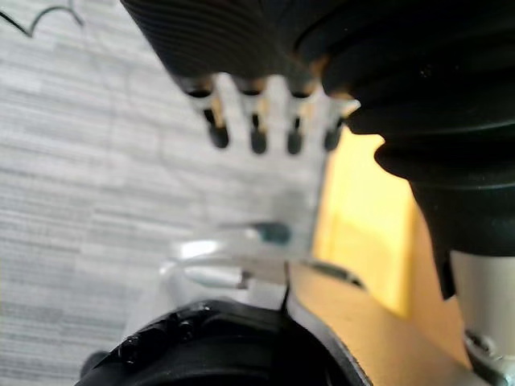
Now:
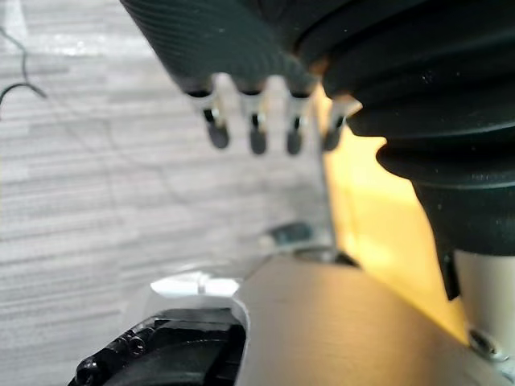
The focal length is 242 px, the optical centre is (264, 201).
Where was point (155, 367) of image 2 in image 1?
moved
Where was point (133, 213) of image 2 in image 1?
[126, 161]
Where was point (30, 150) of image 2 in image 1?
[49, 68]
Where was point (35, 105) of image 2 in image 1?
[68, 26]
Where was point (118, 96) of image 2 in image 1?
hidden
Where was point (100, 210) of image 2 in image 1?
[96, 147]
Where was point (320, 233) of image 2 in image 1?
[298, 243]
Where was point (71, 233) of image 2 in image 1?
[59, 160]
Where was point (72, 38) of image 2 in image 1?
out of view
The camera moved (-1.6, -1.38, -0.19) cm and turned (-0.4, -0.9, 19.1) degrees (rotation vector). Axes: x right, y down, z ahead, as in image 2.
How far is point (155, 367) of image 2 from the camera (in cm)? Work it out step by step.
Match in image 1: it moved, so can't triangulate
Estimated depth: about 12.4 cm
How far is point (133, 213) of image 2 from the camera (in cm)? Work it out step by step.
Match in image 1: (126, 161)
Lens distortion: small
With the camera's turn undone = (126, 161) rotated by (0.4, 0.9, -19.1) degrees = (125, 206)
Disparity in x = 125 - 133 = -8 px, too small to triangulate
Estimated depth: about 53.6 cm
